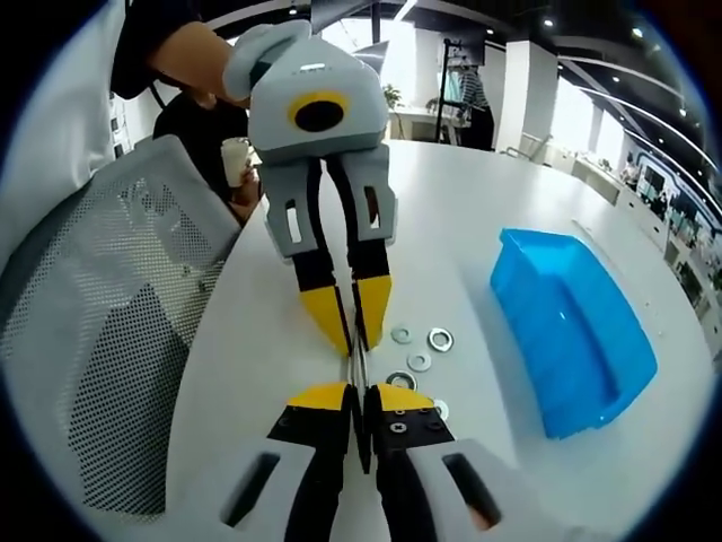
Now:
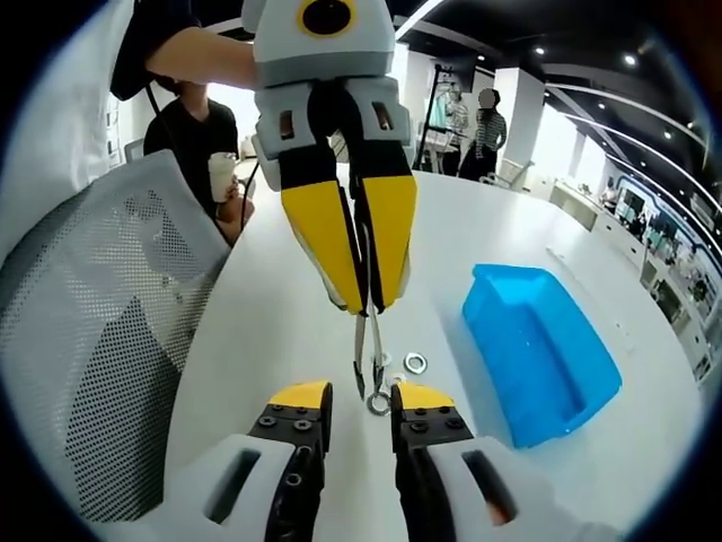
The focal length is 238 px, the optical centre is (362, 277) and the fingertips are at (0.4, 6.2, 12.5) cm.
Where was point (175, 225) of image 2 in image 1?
[183, 208]
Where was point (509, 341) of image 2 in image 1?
[543, 313]
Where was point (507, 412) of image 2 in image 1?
[540, 398]
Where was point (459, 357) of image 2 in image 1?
[489, 332]
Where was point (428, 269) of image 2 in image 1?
[451, 240]
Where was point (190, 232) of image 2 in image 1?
[199, 214]
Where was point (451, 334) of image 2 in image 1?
[479, 306]
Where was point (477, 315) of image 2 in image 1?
[507, 286]
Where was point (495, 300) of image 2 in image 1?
[526, 269]
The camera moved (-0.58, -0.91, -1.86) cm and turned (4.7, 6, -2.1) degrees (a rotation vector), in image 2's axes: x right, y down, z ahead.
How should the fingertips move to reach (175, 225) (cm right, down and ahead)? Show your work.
Match in image 1: (183, 208)
Lens distortion: noticeable, but triangulation still works here
Corrected for the turn = (183, 208) rotated by (-4.7, -6, 2.1) degrees = (148, 216)
Parallax in x = 148 - 175 = -27 px
Pixels from centre = 148 - 362 = -214 px
Depth = (focal length · move right - pixels from centre · move ahead) / parallax = (238 · (-0.58) - (-214) · (-1.86)) / (-27) = (-138.04 - 398.04) / (-27) = -536.08 / (-27) = 19.9 cm
Right of the camera ≈ -20.8 cm
Down from the camera ≈ -5.8 cm
Offset = (right, down, depth) - fingertips = (-20.8, -5.8, 19.9) - (0.4, 6.2, 12.5) = (-21.2, -12.0, 7.4) cm
Between the fingers? no
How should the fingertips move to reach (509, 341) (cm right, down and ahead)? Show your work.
Match in image 1: (543, 313)
Lens distortion: too large to triangulate
Depth ≈ 15.2 cm
Right of the camera ≈ 11.1 cm
Down from the camera ≈ 4.9 cm
Offset = (right, down, depth) - fingertips = (11.1, 4.9, 15.2) - (0.4, 6.2, 12.5) = (10.7, -1.3, 2.7) cm
Between the fingers? no
